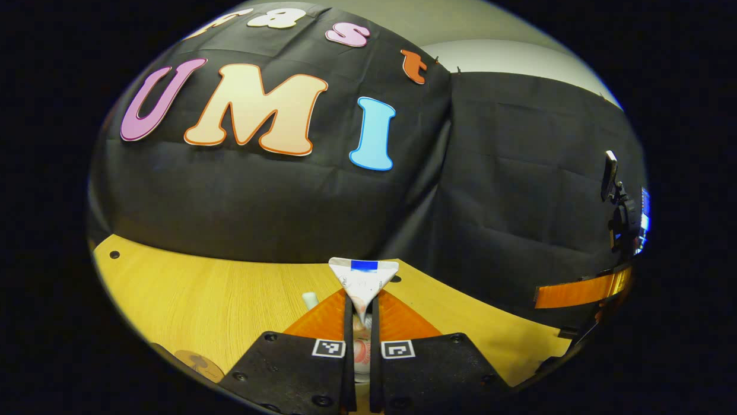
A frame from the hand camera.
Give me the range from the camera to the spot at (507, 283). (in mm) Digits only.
533

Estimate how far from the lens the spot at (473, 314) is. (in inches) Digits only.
13.1

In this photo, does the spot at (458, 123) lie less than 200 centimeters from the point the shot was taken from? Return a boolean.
true

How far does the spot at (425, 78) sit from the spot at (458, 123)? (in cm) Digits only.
28.6

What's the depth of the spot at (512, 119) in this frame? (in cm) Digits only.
51.2

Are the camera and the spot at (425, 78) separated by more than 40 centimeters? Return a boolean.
true

